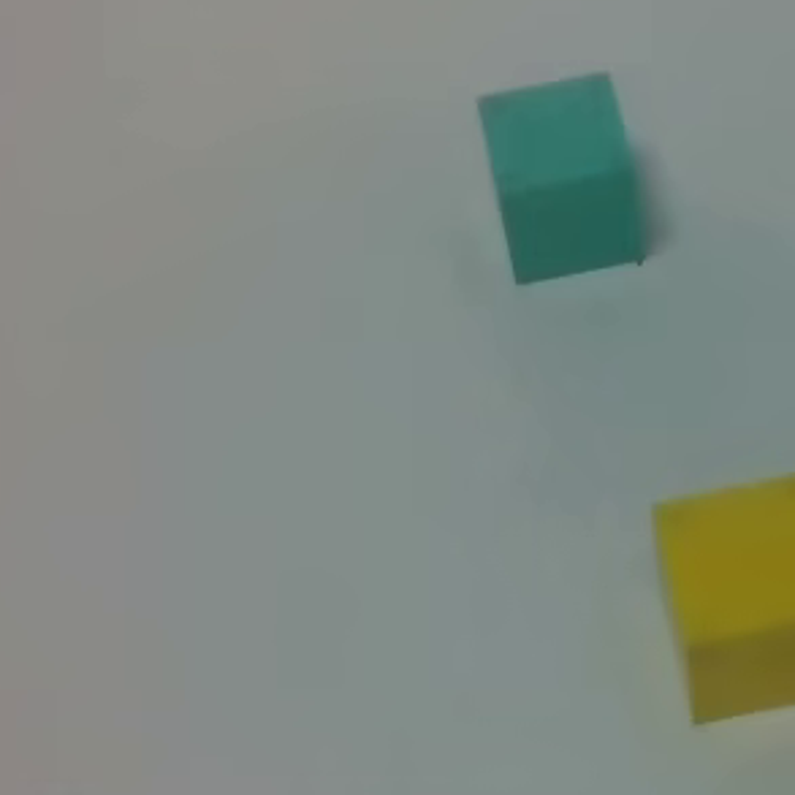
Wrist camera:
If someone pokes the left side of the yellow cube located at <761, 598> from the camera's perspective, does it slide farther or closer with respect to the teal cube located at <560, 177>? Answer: farther
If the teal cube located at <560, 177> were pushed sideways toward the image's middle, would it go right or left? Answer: left
